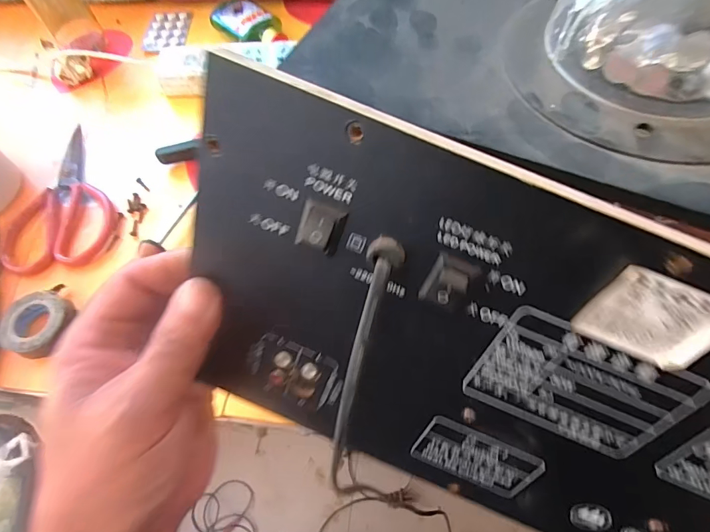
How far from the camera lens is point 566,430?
18.0 centimetres

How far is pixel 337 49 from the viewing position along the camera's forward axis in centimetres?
22.4

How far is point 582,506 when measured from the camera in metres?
0.21

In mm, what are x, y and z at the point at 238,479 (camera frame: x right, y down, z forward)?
(-220, 404, 787)

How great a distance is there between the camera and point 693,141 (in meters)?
0.17

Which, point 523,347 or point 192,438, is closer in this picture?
point 523,347

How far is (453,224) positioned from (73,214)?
42.4cm

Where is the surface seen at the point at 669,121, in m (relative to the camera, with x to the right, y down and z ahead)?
(0.130, -0.060, 0.177)

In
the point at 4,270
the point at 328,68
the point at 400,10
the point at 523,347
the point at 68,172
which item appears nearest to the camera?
the point at 523,347

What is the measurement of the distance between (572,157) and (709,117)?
0.06 m

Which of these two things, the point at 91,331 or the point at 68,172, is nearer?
the point at 91,331

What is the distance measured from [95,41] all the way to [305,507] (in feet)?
2.63

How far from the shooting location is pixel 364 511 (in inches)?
29.57

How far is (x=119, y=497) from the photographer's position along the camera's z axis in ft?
0.53

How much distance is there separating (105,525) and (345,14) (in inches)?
10.62

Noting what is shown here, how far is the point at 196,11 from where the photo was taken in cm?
57.8

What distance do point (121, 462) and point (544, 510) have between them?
19.8cm

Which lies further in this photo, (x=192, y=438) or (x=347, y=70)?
(x=347, y=70)

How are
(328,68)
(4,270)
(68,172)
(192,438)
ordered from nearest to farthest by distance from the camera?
1. (192,438)
2. (328,68)
3. (4,270)
4. (68,172)

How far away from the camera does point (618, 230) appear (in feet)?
0.43

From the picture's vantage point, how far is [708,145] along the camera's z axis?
17.5 centimetres

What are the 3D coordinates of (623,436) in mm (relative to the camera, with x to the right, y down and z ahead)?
(111, 70, 175)

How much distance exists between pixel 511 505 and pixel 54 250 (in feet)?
1.42
